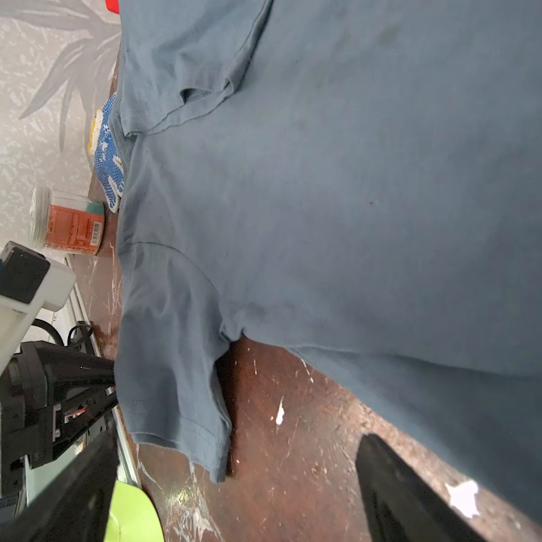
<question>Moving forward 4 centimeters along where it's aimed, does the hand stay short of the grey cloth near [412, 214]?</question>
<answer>Yes.</answer>
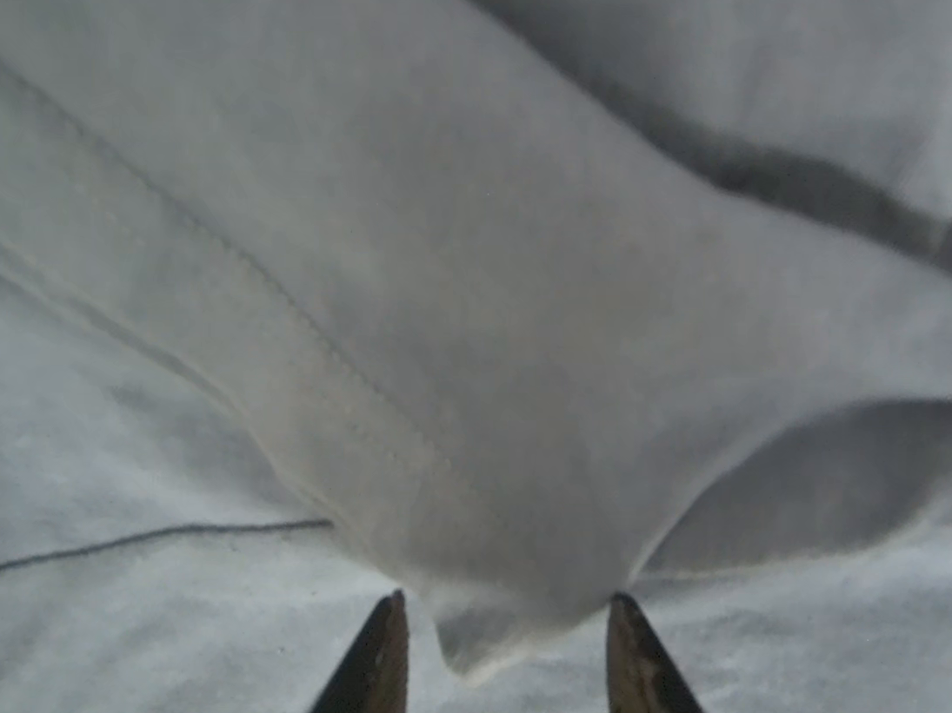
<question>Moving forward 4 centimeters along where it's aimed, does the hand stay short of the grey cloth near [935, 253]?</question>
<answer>No.</answer>
